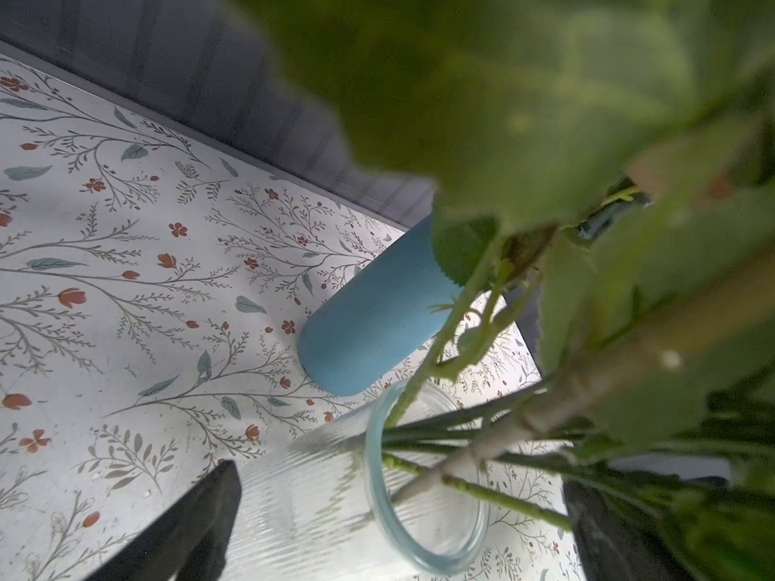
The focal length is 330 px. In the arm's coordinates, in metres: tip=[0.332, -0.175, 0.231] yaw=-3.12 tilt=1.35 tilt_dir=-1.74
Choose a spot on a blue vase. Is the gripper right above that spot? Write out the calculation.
Blue vase: at (375, 321)
Going straight down, the gripper lands at: (397, 479)
Error right in the image ≈ 0.056 m (measured in the arm's xy plane; from this camera angle, the point appears left of the landing spot)
Error up in the image ≈ 0.155 m
Image right, in the arm's axes = (cos(yaw), sin(yaw)) = (cos(-3.12), sin(-3.12)) = (-1.000, -0.022)
Image up, in the arm's axes = (-sin(yaw), cos(yaw)) = (0.022, -1.000)
Move = error right × image right + error up × image up = 0.056 × (-1.000, -0.022) + 0.155 × (0.022, -1.000) = (-0.053, -0.156) m
New position = tip + move = (0.332, -0.175) + (-0.053, -0.156) = (0.279, -0.331) m
Distance to move = √((-0.053)² + (-0.156)²) = 0.165 m
Lined up (within 0.02 m)? 0.165 ≥ 0.02, so no
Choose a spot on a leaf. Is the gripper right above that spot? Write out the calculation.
Leaf: at (23, 172)
Going straight down, the gripper lands at: (397, 479)
Error right in the image ≈ -0.223 m
Error up in the image ≈ 0.223 m
Image right, in the arm's axes = (cos(yaw), sin(yaw)) = (cos(-3.12), sin(-3.12)) = (-1.000, -0.022)
Image up, in the arm's axes = (-sin(yaw), cos(yaw)) = (0.022, -1.000)
Move = error right × image right + error up × image up = -0.223 × (-1.000, -0.022) + 0.223 × (0.022, -1.000) = (0.228, -0.218) m
New position = tip + move = (0.332, -0.175) + (0.228, -0.218) = (0.560, -0.393) m
Distance to move = √(0.228² + (-0.218)²) = 0.315 m
Lined up (within 0.02 m)? 0.315 ≥ 0.02, so no
